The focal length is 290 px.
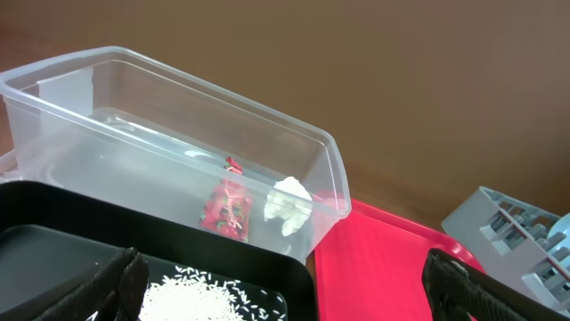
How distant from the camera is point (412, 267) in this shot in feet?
1.332

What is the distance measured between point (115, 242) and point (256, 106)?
231mm

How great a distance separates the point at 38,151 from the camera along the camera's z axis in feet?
0.856

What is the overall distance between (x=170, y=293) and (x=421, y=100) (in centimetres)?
56.0

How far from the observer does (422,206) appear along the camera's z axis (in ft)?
1.970

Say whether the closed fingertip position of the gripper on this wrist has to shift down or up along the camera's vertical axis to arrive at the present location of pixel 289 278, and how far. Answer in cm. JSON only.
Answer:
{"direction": "down", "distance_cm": 7.9}

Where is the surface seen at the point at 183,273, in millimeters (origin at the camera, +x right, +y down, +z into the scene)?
(-94, 102, 262)

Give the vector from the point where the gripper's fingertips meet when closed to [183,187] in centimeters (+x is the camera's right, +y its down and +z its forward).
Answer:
(-9.0, -1.0, 16.0)

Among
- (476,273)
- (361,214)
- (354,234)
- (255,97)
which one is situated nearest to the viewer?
(476,273)

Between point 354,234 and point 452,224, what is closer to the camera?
point 354,234

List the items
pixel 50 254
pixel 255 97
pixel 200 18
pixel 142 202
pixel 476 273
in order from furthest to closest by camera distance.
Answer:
pixel 255 97 → pixel 200 18 → pixel 142 202 → pixel 50 254 → pixel 476 273

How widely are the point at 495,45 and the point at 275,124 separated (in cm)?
45.3

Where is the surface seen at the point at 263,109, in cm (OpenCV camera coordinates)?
(-3.1, -7.1, 39.7)

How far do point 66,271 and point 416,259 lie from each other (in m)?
0.420

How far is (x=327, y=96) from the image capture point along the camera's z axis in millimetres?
586

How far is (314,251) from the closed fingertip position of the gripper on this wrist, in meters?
0.273

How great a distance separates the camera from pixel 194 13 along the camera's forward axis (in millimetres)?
514

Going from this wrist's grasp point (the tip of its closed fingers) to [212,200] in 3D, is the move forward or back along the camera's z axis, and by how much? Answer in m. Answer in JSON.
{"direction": "forward", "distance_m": 0.164}

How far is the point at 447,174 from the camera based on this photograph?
674 millimetres

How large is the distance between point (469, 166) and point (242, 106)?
558 millimetres

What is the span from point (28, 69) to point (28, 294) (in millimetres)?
185

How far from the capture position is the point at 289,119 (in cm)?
40.3

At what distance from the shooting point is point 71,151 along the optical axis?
10.21 inches

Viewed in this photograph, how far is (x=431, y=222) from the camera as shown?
0.555 m

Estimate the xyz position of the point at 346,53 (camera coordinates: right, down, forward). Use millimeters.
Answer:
(113, -202, 543)

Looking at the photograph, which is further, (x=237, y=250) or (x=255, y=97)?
(x=255, y=97)

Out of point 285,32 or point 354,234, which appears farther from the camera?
point 285,32
